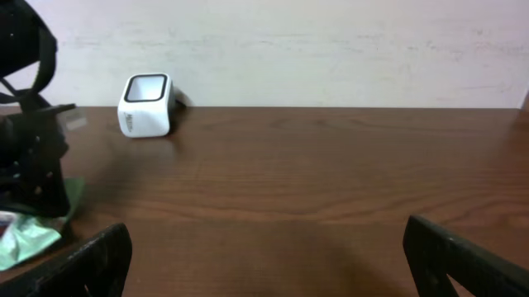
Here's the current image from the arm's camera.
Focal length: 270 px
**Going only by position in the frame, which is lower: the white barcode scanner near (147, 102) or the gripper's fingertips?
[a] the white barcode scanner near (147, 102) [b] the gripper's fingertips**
[b]

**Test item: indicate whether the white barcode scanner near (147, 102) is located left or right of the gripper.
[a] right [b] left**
[b]

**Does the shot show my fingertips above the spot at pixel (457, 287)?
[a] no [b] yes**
[b]

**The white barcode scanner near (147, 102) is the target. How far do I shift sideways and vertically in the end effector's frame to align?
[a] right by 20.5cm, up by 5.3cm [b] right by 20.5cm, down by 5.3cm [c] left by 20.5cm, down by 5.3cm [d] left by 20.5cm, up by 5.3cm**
[c]

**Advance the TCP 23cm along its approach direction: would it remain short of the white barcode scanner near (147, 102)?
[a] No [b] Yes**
[b]

